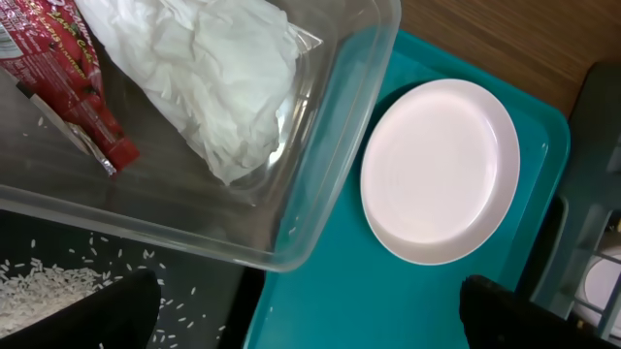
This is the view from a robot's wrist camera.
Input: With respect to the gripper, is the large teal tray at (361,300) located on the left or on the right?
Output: Right.
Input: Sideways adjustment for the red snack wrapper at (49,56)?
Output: Left: 16.2 cm.
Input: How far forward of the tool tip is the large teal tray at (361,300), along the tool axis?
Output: Approximately 17.1 cm.
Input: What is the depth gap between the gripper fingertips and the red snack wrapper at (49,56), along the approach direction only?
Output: Approximately 13.4 cm.
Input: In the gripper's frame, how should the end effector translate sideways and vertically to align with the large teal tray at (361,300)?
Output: Right: 5.3 cm / down: 19.3 cm.
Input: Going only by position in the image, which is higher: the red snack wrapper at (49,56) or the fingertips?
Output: The red snack wrapper at (49,56).
